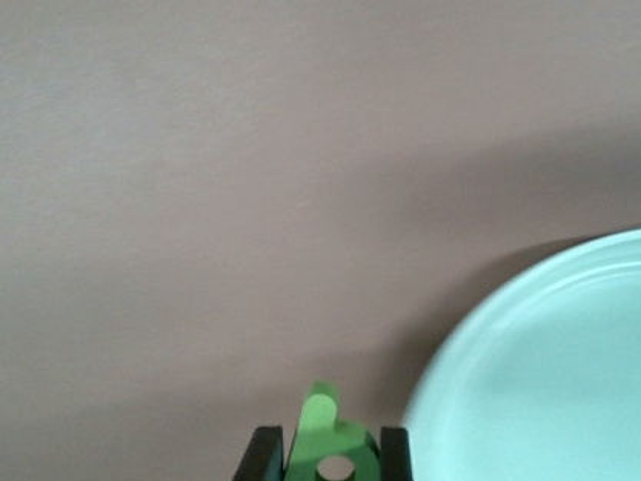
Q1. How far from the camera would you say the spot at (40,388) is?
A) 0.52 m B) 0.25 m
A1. B

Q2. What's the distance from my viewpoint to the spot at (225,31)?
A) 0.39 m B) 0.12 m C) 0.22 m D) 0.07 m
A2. C

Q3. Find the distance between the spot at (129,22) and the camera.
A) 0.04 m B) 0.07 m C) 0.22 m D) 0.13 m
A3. C

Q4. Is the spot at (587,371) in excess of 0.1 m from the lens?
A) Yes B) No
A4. A

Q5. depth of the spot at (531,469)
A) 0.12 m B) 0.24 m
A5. B

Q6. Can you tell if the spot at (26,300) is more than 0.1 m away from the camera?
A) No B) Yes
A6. B

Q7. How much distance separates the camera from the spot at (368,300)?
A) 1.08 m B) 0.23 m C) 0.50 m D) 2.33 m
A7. B

